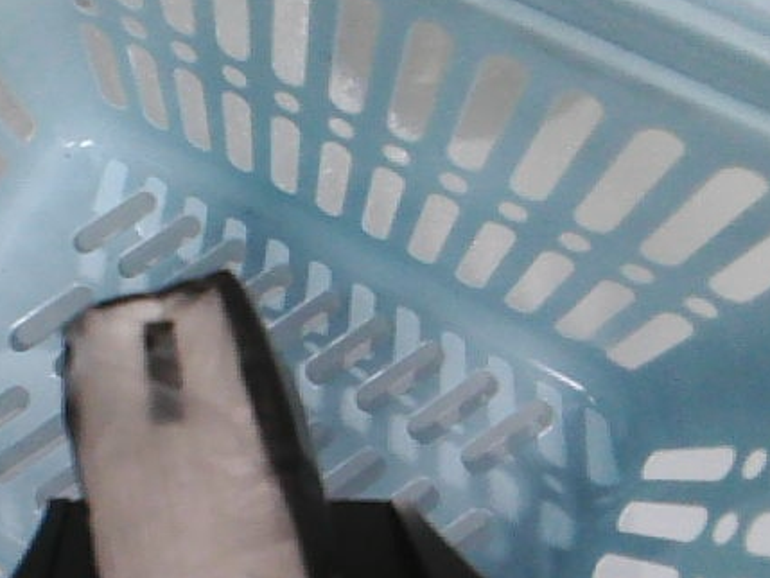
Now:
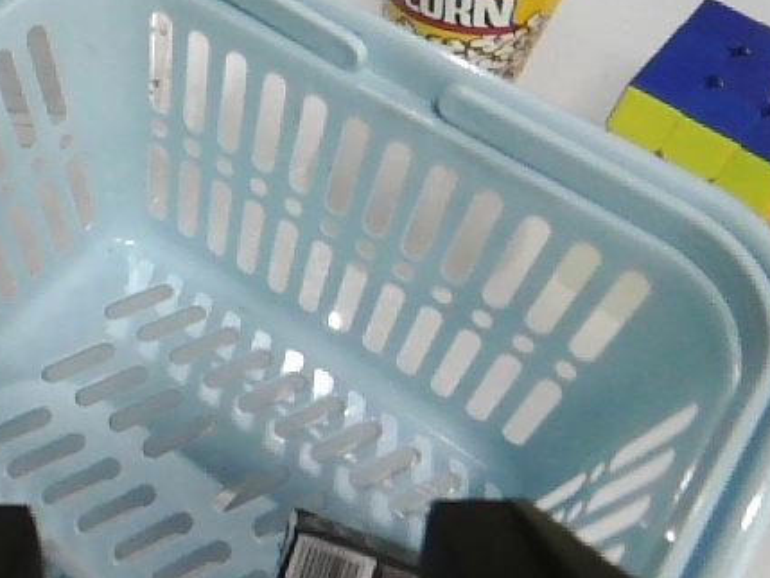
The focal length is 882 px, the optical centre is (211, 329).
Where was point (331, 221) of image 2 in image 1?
[342, 119]
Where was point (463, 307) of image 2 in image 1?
[547, 228]
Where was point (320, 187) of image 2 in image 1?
[319, 78]
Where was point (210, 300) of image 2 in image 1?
[204, 206]
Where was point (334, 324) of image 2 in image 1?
[367, 229]
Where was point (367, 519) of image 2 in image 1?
[434, 481]
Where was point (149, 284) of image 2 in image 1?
[124, 195]
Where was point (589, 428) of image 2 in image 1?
[737, 378]
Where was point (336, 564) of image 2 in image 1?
out of view
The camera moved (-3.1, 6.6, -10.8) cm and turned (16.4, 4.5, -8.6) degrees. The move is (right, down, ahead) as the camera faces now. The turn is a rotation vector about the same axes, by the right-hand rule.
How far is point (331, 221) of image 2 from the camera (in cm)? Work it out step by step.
Match in image 1: (342, 119)
Lens distortion: small
Corrected for the turn = (342, 119) rotated by (-16.4, -4.5, 8.6) degrees = (280, 391)
Disparity in y = 391 - 221 = 170 px
Pixels from centre = 391 - 329 = 62 px
Depth = (focal length × move down - pixels from centre × move ahead) / disparity = (882 × 6.6 - 62 × (-10.8)) / 170 = (5821.2 - (-669.6)) / 170 = 6490.8 / 170 = 38.2 cm
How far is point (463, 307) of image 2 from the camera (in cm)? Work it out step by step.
Match in image 1: (547, 228)
Lens distortion: small
Corrected for the turn = (547, 228) rotated by (-16.4, -4.5, 8.6) degrees = (467, 527)
Disparity in y = 527 - 307 = 220 px
Pixels from centre = 527 - 329 = 198 px
Depth = (focal length × move down - pixels from centre × move ahead) / disparity = (882 × 6.6 - 198 × (-10.8)) / 220 = (5821.2 - (-2138.4)) / 220 = 7959.6 / 220 = 36.2 cm
